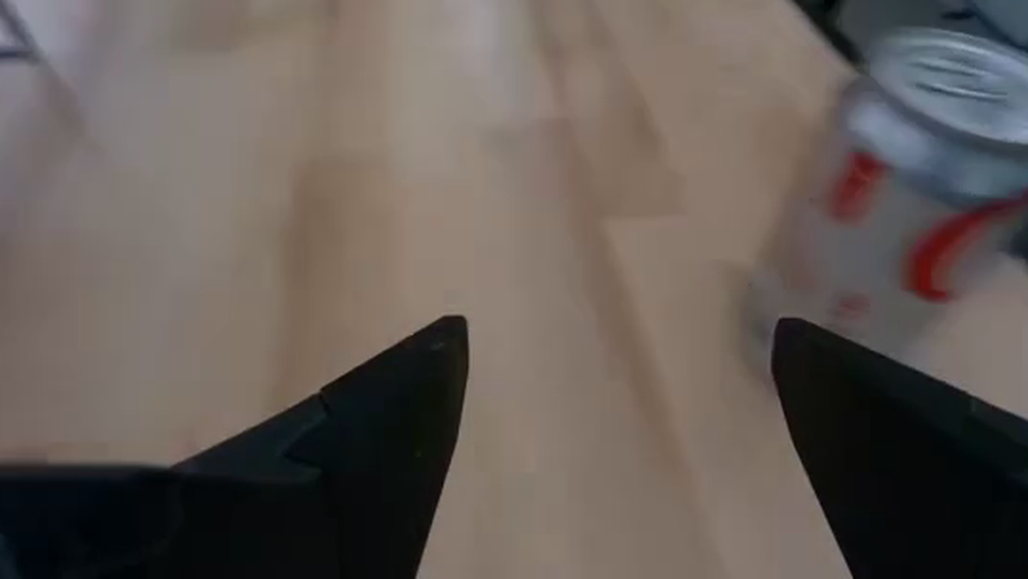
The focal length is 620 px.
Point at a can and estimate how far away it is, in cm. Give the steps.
Pixel: (943, 162)
Edges: (810, 164), (989, 262)
Span in the image = √((989 - 810)² + (262 - 164)²) = 204 px
Physical span ≈ 5.5 cm
Distance from the camera = focal length × physical span / span in the image = 620 × 5.5 / 204 = 16.7 cm
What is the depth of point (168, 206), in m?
0.278
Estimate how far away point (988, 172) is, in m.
0.153
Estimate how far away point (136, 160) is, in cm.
29.6
